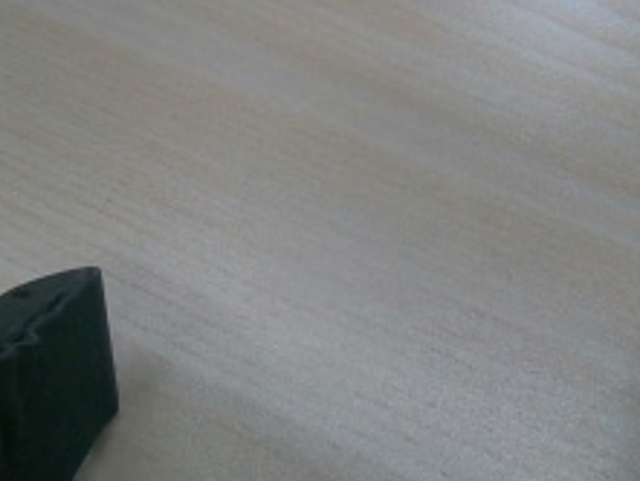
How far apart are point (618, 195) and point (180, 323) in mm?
80

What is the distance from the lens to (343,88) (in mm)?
126

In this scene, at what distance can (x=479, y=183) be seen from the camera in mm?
114

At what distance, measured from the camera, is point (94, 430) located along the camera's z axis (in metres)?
0.08

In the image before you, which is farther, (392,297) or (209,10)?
(209,10)

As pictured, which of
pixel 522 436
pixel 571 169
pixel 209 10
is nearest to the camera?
pixel 522 436

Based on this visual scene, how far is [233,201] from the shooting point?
115 mm

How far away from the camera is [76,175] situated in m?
0.12

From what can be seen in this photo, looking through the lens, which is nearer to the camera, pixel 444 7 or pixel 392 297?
pixel 392 297

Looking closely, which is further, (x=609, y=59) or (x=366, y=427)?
(x=609, y=59)

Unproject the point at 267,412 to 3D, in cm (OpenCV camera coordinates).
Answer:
(-0.8, 2.7, 9.8)

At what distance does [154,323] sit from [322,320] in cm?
2.8

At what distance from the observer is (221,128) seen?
0.402ft

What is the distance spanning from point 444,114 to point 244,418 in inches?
2.66

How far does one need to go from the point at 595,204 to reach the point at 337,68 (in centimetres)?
5.7

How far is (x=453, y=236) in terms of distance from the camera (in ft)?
0.36

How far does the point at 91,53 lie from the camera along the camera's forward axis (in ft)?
0.44

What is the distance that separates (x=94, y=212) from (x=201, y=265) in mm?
23

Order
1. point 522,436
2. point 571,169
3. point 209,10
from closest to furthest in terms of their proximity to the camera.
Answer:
point 522,436 → point 571,169 → point 209,10

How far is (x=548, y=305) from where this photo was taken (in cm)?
10.3

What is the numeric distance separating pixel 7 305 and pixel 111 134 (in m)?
0.06

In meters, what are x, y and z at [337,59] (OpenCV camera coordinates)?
(0.004, -0.037, 0.129)

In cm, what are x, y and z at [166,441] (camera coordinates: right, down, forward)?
(-2.3, 3.1, 9.7)
